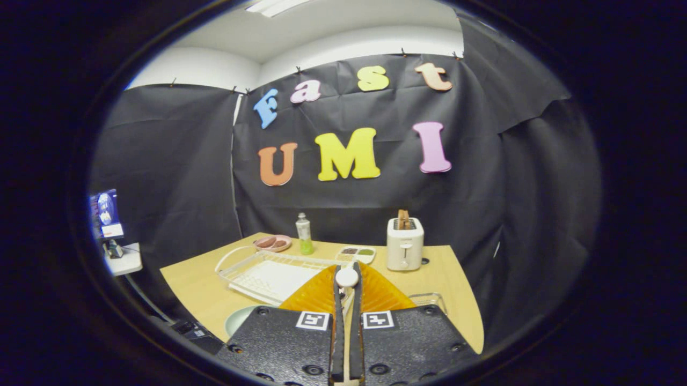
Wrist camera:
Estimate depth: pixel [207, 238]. 81.2 centimetres
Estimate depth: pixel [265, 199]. 104.2 centimetres
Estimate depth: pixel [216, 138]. 89.2 centimetres
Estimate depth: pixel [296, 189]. 98.8 centimetres
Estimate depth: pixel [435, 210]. 81.0 centimetres
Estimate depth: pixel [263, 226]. 107.6 centimetres
